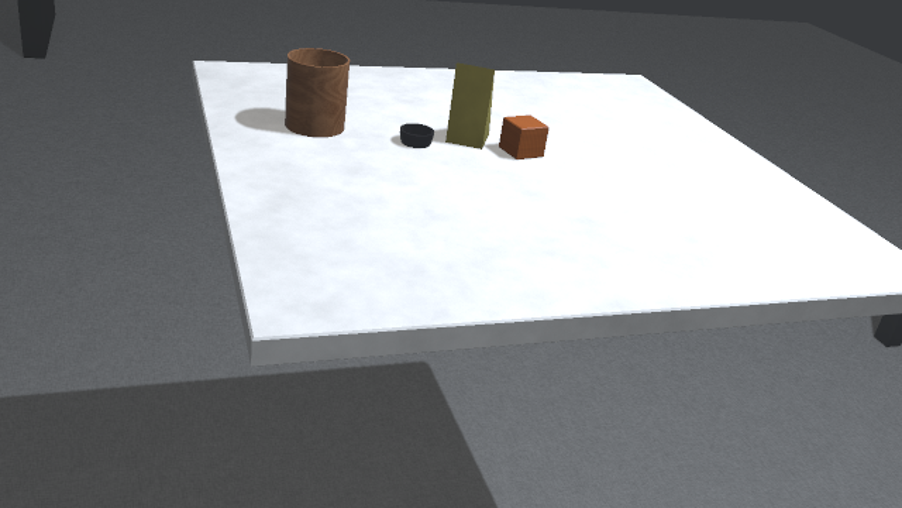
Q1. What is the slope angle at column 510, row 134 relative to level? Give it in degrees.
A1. 90

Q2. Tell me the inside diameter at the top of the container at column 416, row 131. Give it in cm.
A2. 4.0

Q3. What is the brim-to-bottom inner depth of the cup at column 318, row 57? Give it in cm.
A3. 8.8

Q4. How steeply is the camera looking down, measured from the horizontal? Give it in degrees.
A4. 28

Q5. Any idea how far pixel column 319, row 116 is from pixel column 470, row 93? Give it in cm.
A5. 19.6

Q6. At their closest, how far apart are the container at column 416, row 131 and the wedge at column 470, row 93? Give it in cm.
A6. 1.9

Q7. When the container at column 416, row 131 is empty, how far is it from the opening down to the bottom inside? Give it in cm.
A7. 1.4

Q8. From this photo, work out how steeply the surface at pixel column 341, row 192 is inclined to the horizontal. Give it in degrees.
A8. 0

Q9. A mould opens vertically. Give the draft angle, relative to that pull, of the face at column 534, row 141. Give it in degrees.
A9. 0

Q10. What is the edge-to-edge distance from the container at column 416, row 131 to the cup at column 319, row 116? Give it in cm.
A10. 7.4

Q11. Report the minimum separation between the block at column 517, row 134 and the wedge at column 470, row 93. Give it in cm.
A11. 2.0

